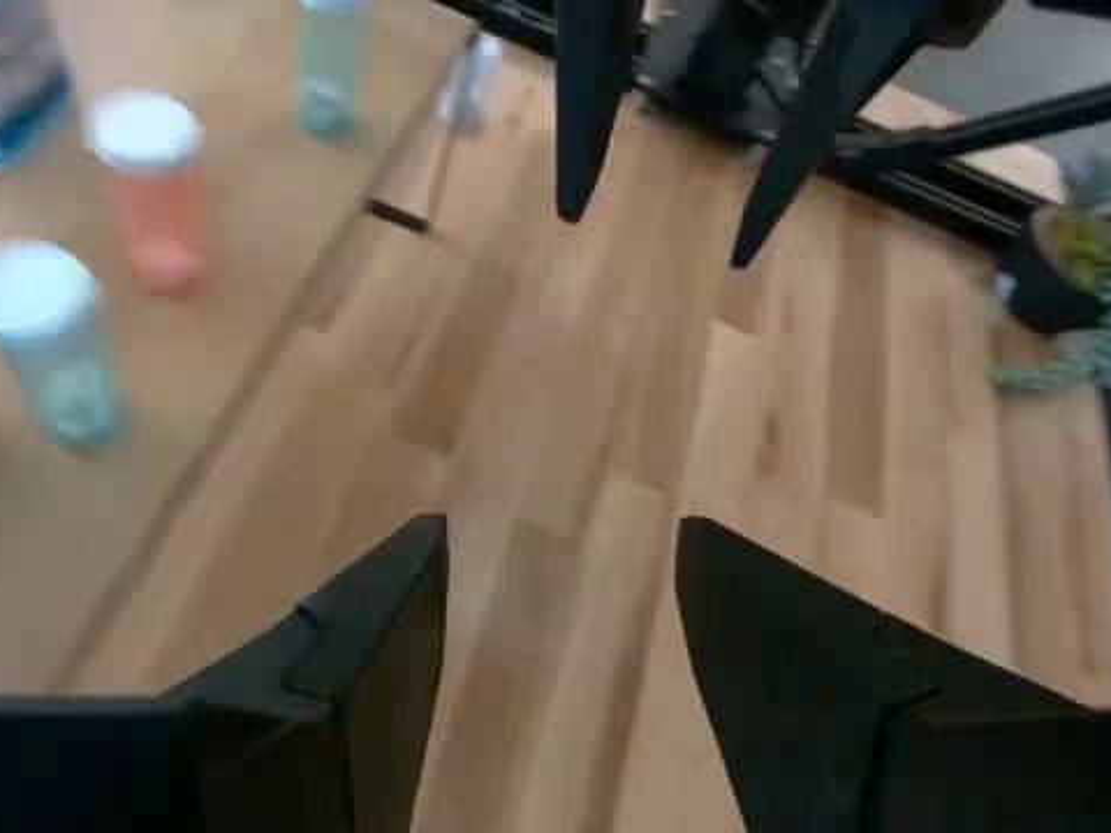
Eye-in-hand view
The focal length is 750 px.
(1) I'd like the real length of the pink-orange translucent medicine bottle, please.
Solution: My estimate is 2.5 inches.
(2) Please work out how wide the pink-orange translucent medicine bottle is.
Solution: About 1.0 inches.
(3) The pink-orange translucent medicine bottle — depth?
Solution: 8.0 inches from the camera.
